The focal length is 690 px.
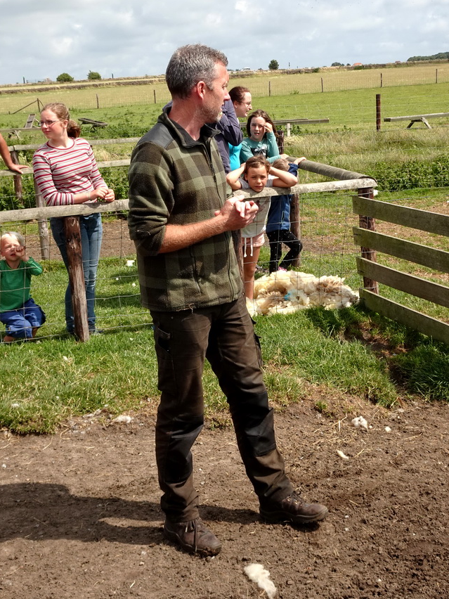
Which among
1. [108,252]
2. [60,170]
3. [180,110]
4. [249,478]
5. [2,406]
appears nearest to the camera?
[180,110]

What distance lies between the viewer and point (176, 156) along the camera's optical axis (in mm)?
3137

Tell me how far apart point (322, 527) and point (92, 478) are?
1532mm

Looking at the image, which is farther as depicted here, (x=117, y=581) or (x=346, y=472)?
(x=346, y=472)

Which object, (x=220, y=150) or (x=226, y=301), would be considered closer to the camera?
(x=226, y=301)

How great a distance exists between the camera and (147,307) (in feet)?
11.2

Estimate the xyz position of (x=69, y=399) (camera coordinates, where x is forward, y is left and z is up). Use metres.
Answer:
(5.27, 1.18, -0.76)

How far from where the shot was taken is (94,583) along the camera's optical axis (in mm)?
3391

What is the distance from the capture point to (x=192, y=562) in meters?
3.51

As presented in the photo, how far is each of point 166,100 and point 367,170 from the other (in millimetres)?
45792

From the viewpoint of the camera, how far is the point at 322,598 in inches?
127

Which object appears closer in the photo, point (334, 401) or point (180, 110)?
point (180, 110)

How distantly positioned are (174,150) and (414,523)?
2.35 metres

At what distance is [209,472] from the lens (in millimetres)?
4411

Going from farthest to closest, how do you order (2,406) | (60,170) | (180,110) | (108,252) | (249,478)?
(108,252) > (60,170) > (2,406) > (249,478) > (180,110)

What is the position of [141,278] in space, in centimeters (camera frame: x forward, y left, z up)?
(339, 41, 10)

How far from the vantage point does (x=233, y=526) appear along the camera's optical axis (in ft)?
12.5

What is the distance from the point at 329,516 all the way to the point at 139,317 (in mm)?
3667

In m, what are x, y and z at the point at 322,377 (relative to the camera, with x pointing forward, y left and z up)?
(5.52, -0.78, -0.62)

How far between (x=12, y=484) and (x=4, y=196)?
9.84 m

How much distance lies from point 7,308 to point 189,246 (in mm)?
3779

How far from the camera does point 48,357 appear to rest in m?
6.02

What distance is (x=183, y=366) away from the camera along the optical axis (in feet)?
11.0
